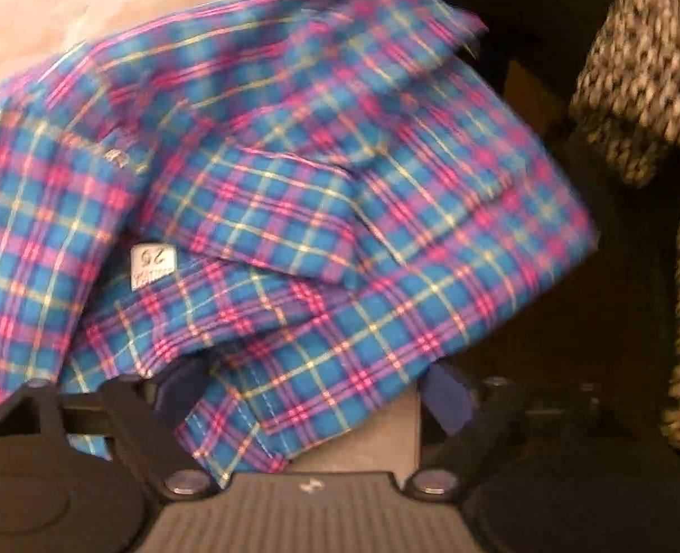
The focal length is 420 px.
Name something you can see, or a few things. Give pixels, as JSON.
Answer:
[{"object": "shirt", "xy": [254, 195]}, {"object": "white tag", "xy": [154, 265]}]

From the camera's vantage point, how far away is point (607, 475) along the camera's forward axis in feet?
0.186

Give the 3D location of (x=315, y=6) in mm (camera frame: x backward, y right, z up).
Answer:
(-169, -10, 130)

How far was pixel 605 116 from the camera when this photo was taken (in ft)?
0.643

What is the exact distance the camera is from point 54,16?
11.28 inches

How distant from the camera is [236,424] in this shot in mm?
160

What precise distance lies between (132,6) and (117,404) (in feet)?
1.162

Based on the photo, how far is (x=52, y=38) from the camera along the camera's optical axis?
0.881ft

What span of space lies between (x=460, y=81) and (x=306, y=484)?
18.9 cm

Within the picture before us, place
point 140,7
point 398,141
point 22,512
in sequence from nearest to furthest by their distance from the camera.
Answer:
point 22,512
point 398,141
point 140,7

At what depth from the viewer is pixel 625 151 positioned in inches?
7.90

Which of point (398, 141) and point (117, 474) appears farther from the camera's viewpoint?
point (398, 141)

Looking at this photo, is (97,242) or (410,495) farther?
(97,242)

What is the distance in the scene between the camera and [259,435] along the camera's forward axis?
161mm

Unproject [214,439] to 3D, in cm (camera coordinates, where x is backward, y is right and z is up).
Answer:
(-15.7, -5.1, -6.9)

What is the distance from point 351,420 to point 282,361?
0.119 ft

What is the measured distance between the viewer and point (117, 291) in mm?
166

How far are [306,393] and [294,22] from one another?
168 millimetres
